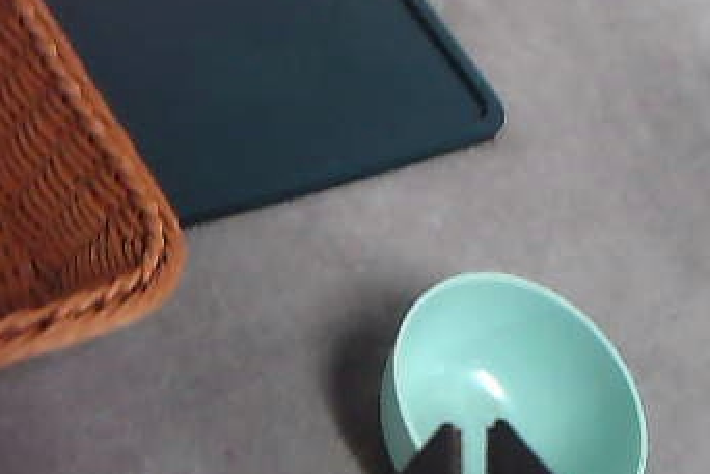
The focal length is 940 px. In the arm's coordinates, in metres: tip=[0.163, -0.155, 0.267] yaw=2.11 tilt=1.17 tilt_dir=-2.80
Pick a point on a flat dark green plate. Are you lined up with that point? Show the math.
Flat dark green plate: at (264, 67)
Spot straight below the gripper: below the image
Offset right in the image ≈ -0.020 m
Offset up in the image ≈ 0.345 m
Image right, in the arm's axes = (cos(yaw), sin(yaw)) = (cos(2.11), sin(2.11)) = (-0.513, 0.858)
Image up, in the arm's axes = (-sin(yaw), cos(yaw)) = (-0.858, -0.513)
Move = offset right × image right + offset up × image up = -0.020 × (-0.513, 0.858) + 0.345 × (-0.858, -0.513) = (-0.286, -0.194) m
Target = tip + move = (0.163, -0.155) + (-0.286, -0.194) = (-0.123, -0.349) m
Length of the move = √((-0.286)² + (-0.194)²) = 0.346 m
Lined up (within 0.02 m)? 0.346 ≥ 0.02, so no
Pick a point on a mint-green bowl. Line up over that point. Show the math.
Mint-green bowl: at (524, 366)
Spot straight below the gripper: below the image
Offset right in the image ≈ 0.130 m
Offset up in the image ≈ 0.196 m
Image right, in the arm's axes = (cos(yaw), sin(yaw)) = (cos(2.11), sin(2.11)) = (-0.513, 0.858)
Image up, in the arm's axes = (-sin(yaw), cos(yaw)) = (-0.858, -0.513)
Move = offset right × image right + offset up × image up = 0.130 × (-0.513, 0.858) + 0.196 × (-0.858, -0.513) = (-0.235, 0.011) m
Target = tip + move = (0.163, -0.155) + (-0.235, 0.011) = (-0.072, -0.144) m
Length of the move = √((-0.235)² + 0.011²) = 0.235 m
Lined up to begin with (within 0.02 m)? 0.235 ≥ 0.02, so no
